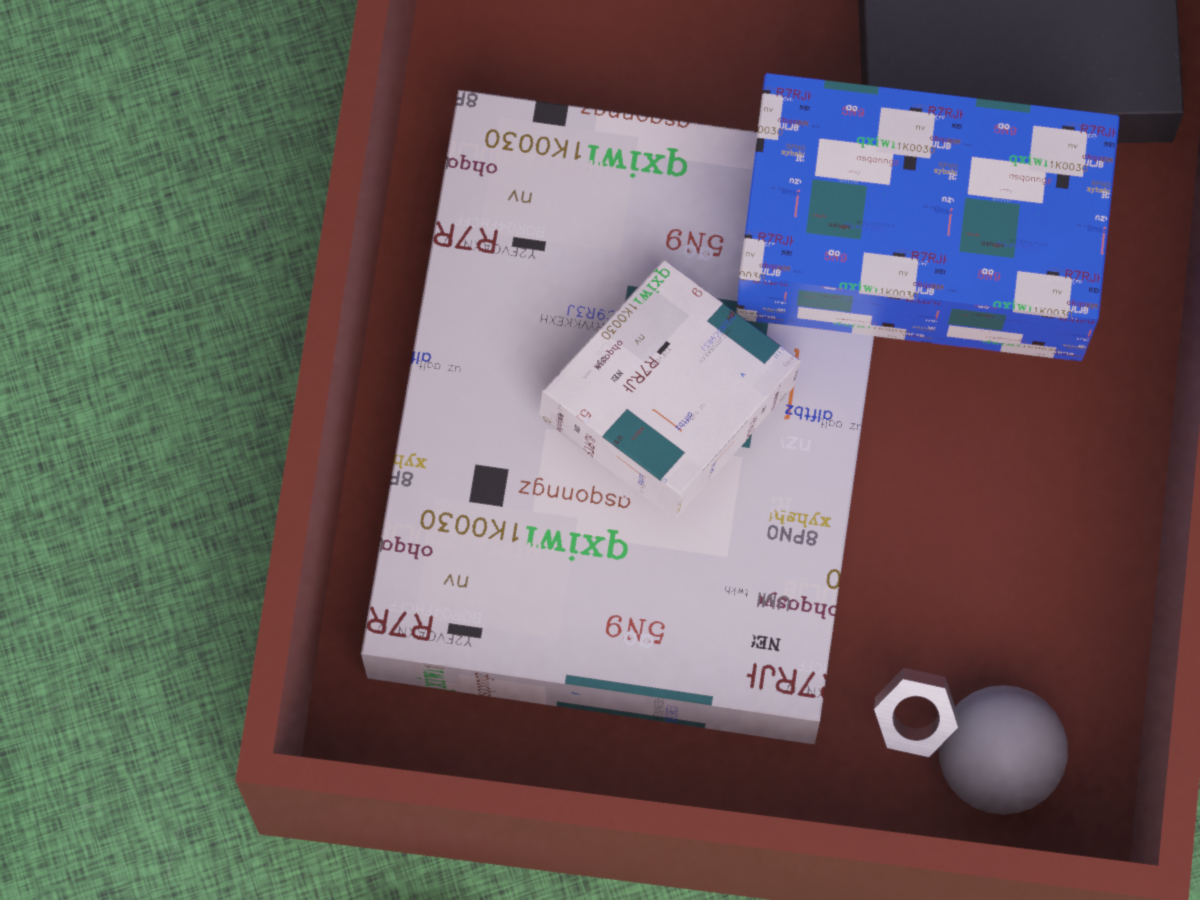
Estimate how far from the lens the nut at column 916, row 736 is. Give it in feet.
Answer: 5.9
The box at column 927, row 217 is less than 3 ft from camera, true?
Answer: nope
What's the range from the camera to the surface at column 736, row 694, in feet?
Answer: 5.9
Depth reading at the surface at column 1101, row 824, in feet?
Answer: 6.0
